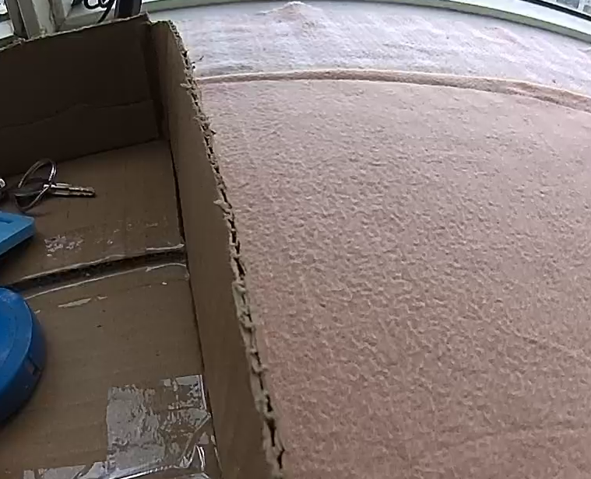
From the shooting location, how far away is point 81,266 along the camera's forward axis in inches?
6.37

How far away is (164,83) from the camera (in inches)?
7.50

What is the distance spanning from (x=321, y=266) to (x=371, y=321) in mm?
28

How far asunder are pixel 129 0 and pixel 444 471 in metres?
0.33

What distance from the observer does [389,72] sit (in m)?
0.30

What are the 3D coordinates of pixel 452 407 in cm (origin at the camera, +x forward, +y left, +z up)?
(13.5, -4.9, -4.8)

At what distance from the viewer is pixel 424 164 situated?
0.22 metres

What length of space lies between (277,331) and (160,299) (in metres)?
0.04

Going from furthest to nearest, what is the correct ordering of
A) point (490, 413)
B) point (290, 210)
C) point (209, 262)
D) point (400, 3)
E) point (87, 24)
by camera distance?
point (400, 3), point (87, 24), point (290, 210), point (490, 413), point (209, 262)

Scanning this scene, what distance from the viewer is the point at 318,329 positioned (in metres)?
0.15

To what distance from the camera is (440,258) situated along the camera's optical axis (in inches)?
7.06

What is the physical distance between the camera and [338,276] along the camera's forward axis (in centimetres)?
16.9

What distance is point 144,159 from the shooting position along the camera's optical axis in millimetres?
207

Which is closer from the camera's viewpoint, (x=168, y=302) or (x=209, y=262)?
(x=209, y=262)

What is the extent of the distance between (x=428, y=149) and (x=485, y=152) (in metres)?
0.03

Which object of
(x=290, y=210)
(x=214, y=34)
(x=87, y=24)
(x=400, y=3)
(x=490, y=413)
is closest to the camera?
(x=490, y=413)

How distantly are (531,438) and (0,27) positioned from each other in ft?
1.70

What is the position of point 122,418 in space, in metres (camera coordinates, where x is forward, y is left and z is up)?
(0.122, 0.048, -0.049)

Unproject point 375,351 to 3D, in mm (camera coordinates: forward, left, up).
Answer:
(148, -25, -34)

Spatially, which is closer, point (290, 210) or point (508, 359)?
point (508, 359)

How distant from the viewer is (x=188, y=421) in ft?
0.40

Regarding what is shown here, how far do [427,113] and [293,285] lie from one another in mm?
152
